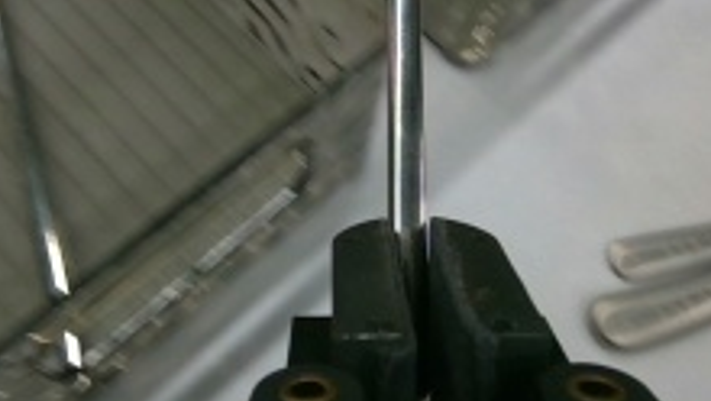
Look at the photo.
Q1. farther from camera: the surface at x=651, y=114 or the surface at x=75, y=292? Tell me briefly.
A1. The surface at x=651, y=114 is deeper.

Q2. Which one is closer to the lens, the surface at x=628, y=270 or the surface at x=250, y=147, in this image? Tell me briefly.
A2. The surface at x=250, y=147, I think.

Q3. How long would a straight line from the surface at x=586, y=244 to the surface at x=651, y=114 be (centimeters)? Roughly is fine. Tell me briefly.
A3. 6 centimeters or so.

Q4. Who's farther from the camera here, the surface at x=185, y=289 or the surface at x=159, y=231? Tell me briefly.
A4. The surface at x=185, y=289 sits farther back.

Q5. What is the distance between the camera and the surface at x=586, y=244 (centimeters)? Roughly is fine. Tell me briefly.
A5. Approximately 23 centimeters.

